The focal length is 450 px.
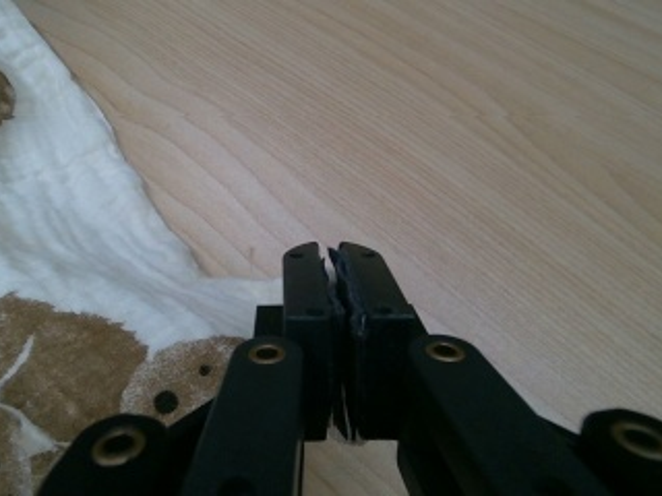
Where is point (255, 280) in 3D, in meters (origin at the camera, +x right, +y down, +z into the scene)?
(-0.027, 0.012, 0.161)

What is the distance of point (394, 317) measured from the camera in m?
0.076

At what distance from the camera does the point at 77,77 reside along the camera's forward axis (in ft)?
0.658

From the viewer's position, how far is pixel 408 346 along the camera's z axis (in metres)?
0.075

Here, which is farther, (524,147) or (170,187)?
(524,147)

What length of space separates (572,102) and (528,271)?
0.098 meters

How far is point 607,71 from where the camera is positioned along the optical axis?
0.757ft

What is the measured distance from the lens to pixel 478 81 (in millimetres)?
220

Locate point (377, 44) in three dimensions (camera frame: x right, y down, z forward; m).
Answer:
(0.023, -0.103, 0.229)

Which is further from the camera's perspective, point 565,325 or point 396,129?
point 396,129

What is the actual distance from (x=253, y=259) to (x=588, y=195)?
0.450 ft

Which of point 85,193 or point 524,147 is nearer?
point 85,193

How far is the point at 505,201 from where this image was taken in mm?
185

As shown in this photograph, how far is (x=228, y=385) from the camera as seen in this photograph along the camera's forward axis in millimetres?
62

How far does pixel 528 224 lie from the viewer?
181 mm

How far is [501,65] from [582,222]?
0.092 m
